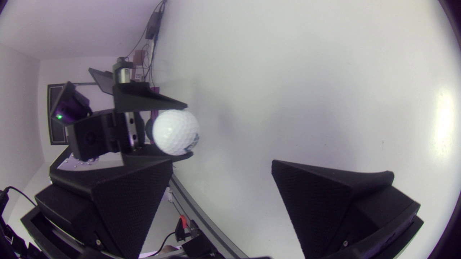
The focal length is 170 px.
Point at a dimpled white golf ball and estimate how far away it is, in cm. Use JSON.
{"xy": [177, 128], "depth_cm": 13.0}
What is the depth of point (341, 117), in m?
0.129
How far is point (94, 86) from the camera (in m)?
2.083
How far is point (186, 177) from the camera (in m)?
0.464
